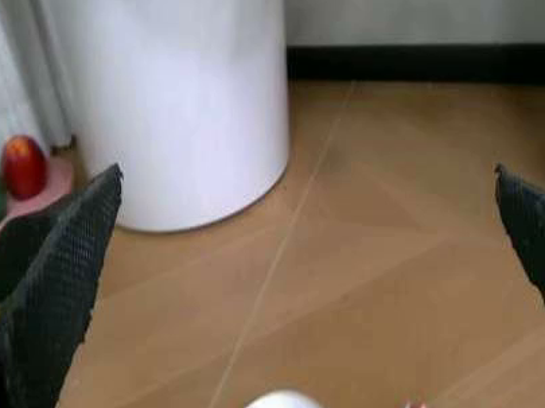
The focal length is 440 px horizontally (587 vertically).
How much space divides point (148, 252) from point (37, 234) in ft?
1.739

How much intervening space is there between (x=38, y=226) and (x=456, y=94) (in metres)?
0.867

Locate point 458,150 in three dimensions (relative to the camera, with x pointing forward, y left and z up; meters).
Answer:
(0.693, -0.294, 0.065)

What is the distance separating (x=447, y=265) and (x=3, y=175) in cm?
68.9

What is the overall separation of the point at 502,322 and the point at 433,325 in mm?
66

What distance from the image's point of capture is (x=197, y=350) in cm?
46.4

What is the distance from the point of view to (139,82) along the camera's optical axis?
53.2 centimetres

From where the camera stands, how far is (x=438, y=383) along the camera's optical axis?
404 mm

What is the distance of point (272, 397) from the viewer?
39.0 cm

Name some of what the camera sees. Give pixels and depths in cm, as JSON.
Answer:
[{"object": "small red ball", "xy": [24, 166], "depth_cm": 71.1}]

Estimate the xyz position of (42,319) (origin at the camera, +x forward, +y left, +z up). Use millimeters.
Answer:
(81, 43, -16)

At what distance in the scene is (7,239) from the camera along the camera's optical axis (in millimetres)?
86

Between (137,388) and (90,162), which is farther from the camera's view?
(90,162)

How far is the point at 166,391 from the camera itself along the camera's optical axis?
433mm

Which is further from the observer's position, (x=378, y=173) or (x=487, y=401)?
(x=378, y=173)

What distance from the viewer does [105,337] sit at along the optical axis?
494mm

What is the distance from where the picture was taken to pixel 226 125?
58.0 centimetres

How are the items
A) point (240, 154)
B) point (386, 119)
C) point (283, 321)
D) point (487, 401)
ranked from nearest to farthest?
point (487, 401) → point (283, 321) → point (240, 154) → point (386, 119)
